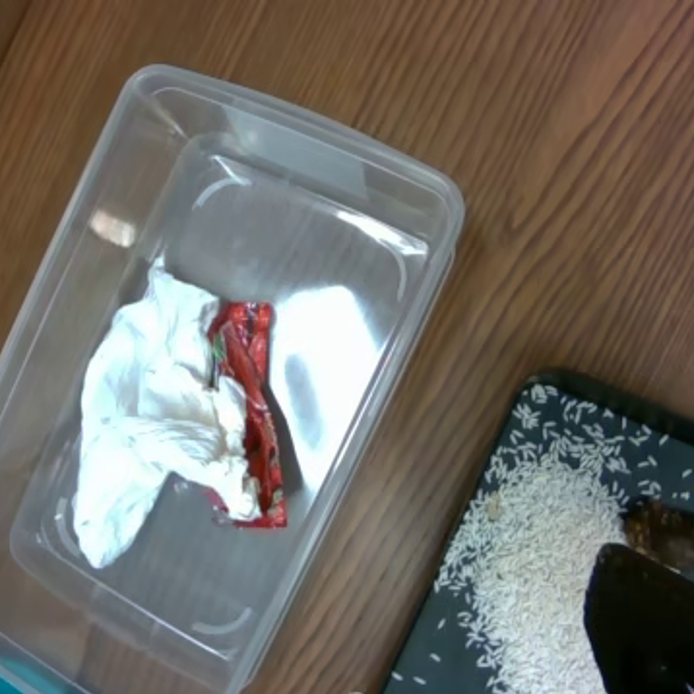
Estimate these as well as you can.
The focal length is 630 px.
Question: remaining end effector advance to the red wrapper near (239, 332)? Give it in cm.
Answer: 28.5 cm ahead.

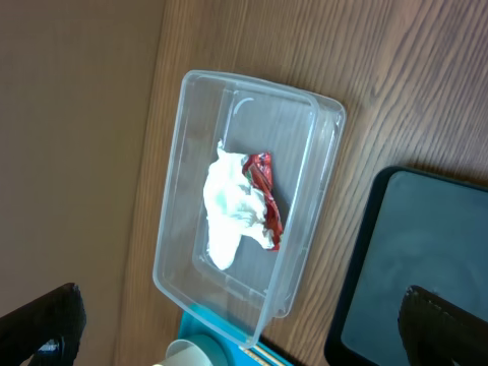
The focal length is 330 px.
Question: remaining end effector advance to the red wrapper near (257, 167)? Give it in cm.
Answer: 36.2 cm ahead.

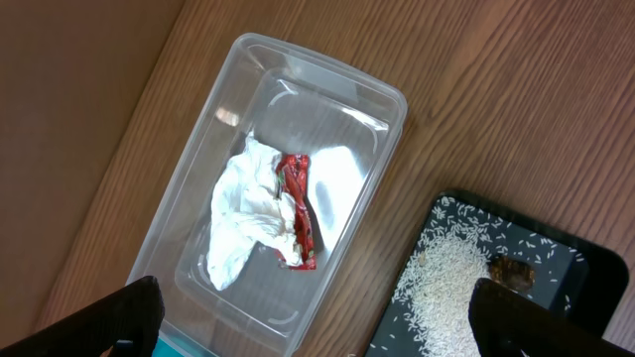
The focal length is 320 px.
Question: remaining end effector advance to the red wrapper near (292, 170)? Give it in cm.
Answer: 28.5 cm ahead.

